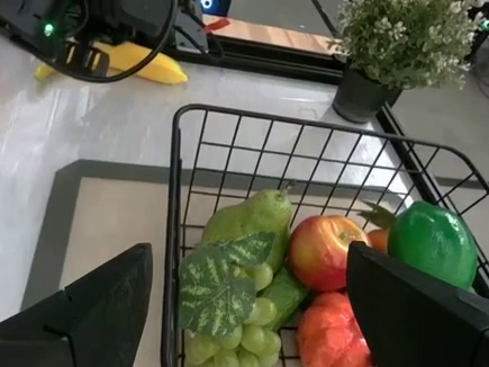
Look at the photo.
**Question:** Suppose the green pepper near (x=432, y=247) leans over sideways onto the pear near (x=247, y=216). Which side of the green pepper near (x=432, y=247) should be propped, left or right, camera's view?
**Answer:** left

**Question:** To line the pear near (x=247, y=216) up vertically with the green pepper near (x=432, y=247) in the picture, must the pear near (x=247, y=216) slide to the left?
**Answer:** no

